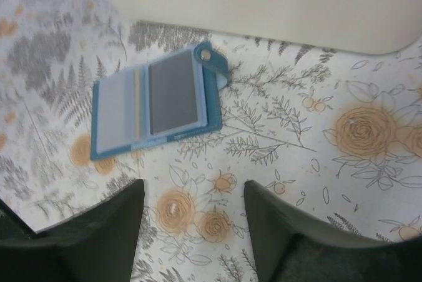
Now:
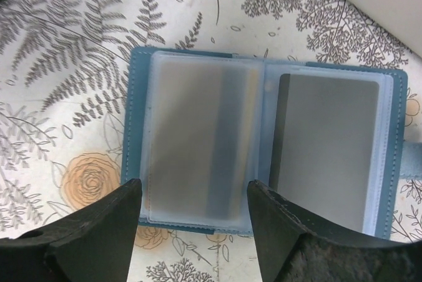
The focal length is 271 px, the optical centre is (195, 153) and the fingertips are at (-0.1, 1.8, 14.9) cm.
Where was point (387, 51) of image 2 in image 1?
[201, 36]
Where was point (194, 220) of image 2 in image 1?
[120, 146]
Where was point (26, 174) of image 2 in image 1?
[57, 155]
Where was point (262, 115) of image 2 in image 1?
[144, 86]
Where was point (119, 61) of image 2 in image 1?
[90, 93]
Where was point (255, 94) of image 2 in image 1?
[139, 79]
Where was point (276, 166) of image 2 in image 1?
[152, 105]
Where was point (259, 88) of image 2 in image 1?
[140, 76]
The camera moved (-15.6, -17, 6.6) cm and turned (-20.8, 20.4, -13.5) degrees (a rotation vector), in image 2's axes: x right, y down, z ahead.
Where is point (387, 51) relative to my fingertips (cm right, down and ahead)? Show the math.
Same point in image 1: (201, 36)
Lens distortion: small
Corrected for the turn = (201, 36) rotated by (20.8, -20.4, 13.5) degrees = (140, -126)
Disparity in x = 140 − 387 = -247 px
Pixels from centre = 140 − 195 = -55 px
Depth = (focal length × move right − pixels from centre × move ahead) ÷ disparity = (271 × (-15.6) − (-55) × 6.6) ÷ (-247) = (-4227.6 − (-363)) ÷ (-247) = -3864.6 ÷ (-247) = 15.6 cm
Right of the camera ≈ 11.2 cm
Down from the camera ≈ -6.0 cm
Offset = (right, down, depth) − fingertips = (11.2, -6.0, 15.6) − (-0.1, 1.8, 14.9) = (11.3, -7.8, 0.7) cm
Would the fingertips close on that exact spot? no
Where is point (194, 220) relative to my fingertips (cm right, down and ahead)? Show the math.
Same point in image 1: (120, 146)
Lens distortion: small
Corrected for the turn = (120, 146) rotated by (20.8, -20.4, 13.5) degrees = (2, -8)
Disparity in y = -8 − 220 = -228 px
Pixels from centre = -8 − 153 = -161 px
Depth = (focal length × move down − pixels from centre × move ahead) ÷ disparity = (271 × (-17) − (-161) × 6.6) ÷ (-228) = (-4607 − (-1062.6)) ÷ (-228) = -3544.4 ÷ (-228) = 15.5 cm
Right of the camera = (x − centre x) × depth ÷ focal length = (194 − 195) × 15.5 ÷ 271 = -0.1 cm
Down from the camera = (y − centre y) × depth ÷ focal length = (220 − 153) × 15.5 ÷ 271 = 3.8 cm
Offset = (right, down, depth) − fingertips = (-0.1, 3.8, 15.5) − (-0.1, 1.8, 14.9) = (0.0, 2.0, 0.6) cm
Would the fingertips close on that exact spot? no
